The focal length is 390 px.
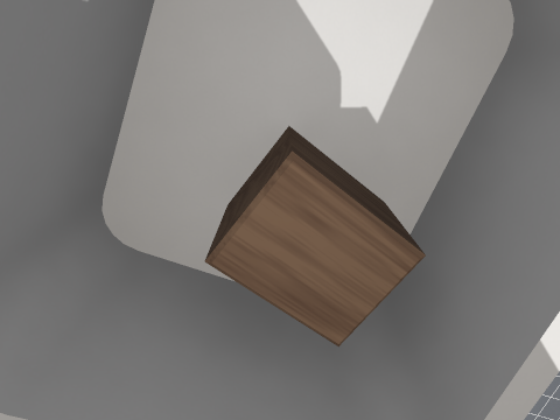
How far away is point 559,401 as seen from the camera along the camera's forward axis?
158 mm

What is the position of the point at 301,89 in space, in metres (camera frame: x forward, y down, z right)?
(0.114, -0.035, 0.006)

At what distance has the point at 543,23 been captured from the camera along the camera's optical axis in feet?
0.309

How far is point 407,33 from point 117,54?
0.077m

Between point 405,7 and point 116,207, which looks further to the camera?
point 116,207

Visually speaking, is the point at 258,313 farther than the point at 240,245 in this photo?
Yes

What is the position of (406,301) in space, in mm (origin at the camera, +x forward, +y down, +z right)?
(116, 28, 38)

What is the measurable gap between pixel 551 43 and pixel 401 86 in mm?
38

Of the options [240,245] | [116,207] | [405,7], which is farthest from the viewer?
[116,207]

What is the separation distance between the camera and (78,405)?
76mm

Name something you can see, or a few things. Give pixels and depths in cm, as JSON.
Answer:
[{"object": "bin", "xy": [184, 112], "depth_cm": 11.7}, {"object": "block", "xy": [313, 240], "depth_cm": 8.5}]

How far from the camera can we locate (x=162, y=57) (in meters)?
0.112

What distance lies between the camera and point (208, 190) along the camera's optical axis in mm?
124

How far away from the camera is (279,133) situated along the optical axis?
0.388 feet

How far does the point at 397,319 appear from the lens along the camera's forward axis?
118 millimetres

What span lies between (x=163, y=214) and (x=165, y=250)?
0.041 feet

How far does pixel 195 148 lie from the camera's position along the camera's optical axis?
12.0 centimetres
